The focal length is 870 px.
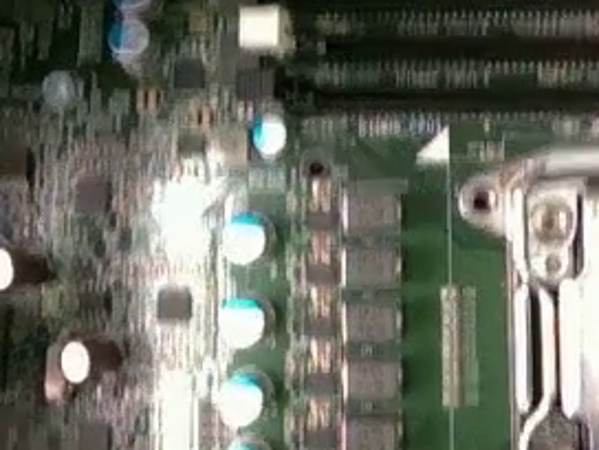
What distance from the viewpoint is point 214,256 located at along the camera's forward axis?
17.3cm

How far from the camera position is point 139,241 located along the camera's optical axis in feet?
0.575

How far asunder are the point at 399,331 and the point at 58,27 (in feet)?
0.295

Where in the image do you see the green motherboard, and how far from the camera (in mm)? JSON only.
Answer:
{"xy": [408, 259], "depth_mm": 169}

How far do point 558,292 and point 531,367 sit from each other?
0.015 meters

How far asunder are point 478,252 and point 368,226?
22 millimetres

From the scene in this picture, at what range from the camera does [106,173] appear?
0.177m

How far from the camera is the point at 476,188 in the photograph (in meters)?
0.167

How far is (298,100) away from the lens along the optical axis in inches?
6.37

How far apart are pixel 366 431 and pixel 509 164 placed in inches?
2.22

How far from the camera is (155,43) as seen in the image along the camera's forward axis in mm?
176

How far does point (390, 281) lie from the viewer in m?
0.162

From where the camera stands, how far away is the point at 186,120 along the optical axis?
0.574ft

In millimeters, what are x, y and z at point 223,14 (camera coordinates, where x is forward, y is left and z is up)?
(175, 15, 42)

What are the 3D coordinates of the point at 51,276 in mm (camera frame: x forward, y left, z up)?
(177, 46, -9)
